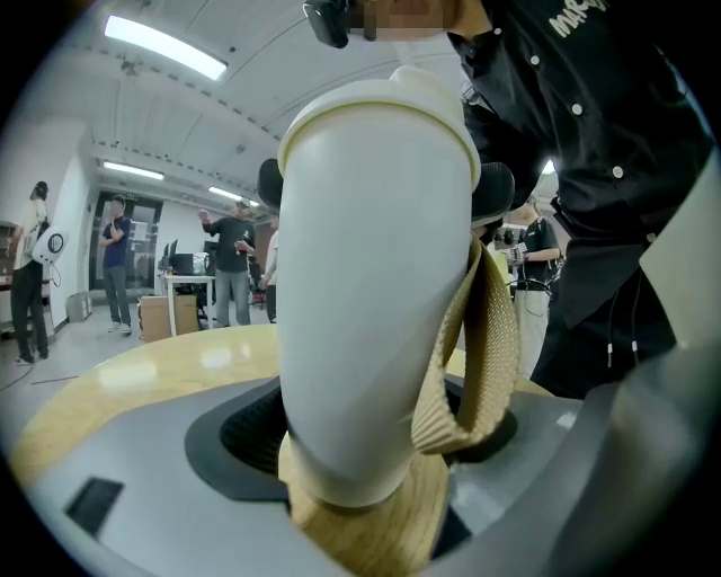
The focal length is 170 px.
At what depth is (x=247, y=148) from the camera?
201.1cm

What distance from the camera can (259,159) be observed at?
7.758 feet
